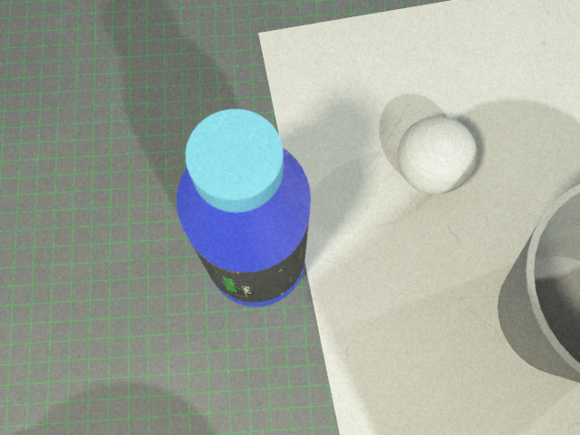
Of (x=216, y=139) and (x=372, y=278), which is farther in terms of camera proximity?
(x=372, y=278)

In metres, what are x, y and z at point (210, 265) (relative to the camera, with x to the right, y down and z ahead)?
(-0.031, 0.019, 0.269)

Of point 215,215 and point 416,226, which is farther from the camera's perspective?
point 416,226

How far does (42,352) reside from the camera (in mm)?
337

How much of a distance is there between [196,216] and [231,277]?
0.047 m

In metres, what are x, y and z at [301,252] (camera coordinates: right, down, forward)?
(0.005, 0.015, 0.284)

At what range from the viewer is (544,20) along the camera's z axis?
0.389 meters

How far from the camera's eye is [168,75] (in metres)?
0.380

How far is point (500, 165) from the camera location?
1.196 ft

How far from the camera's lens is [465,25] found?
1.273 ft

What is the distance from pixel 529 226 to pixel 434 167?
0.069 m

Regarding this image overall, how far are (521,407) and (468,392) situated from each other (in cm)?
2.6

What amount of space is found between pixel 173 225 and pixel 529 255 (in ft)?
0.589

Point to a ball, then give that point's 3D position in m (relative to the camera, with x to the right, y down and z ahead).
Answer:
(437, 155), at (0.071, -0.030, 0.325)

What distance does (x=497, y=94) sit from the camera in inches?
14.81

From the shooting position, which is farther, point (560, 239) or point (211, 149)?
point (560, 239)

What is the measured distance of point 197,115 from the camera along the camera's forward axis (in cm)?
37.3

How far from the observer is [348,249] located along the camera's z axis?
35.1 cm
